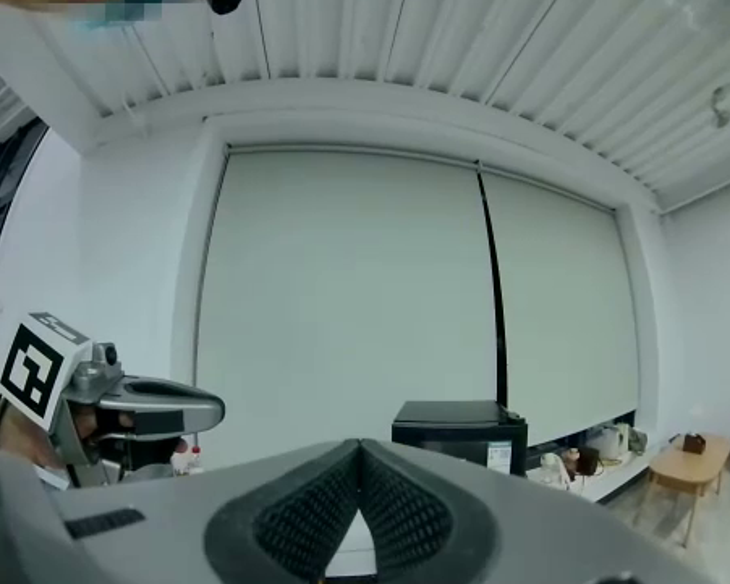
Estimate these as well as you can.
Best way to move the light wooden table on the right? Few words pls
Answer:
Clear the top, lift by the edges
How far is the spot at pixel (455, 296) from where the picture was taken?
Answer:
Maybe 4.7ft.
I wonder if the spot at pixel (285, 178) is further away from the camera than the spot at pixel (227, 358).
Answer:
yes
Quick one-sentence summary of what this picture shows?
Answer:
A wrist or handheld camera view over closed gripper jaws in a white room, with large pale roller blinds, a black box-shaped appliance, a wooden table on the right and another gripper with a black-and-white marker cube on the left.
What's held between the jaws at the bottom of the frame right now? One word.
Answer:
Nothing
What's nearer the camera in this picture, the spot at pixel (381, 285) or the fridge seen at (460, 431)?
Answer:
the fridge seen at (460, 431)
